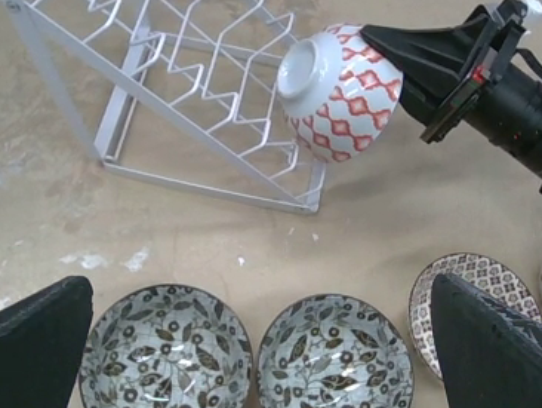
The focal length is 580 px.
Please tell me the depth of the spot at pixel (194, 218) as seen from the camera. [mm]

510 millimetres

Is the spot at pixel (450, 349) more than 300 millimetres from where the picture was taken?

no

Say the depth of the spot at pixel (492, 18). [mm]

453 millimetres

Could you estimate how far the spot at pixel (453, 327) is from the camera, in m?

0.126 metres

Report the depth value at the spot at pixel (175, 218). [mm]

507 millimetres

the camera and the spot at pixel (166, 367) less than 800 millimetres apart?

yes

